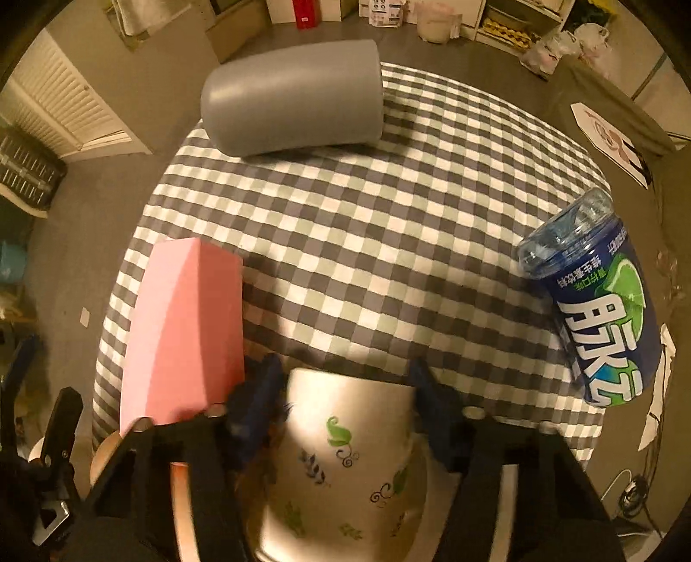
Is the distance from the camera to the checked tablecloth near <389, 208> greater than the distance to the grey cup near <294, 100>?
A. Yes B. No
A
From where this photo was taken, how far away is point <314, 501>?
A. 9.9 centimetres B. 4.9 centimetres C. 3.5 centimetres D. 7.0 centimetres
D
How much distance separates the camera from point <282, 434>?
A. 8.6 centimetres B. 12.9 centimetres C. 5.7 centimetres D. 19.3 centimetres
A
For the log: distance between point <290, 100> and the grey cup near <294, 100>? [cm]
0.2 centimetres
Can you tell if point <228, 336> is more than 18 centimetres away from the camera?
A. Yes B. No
B
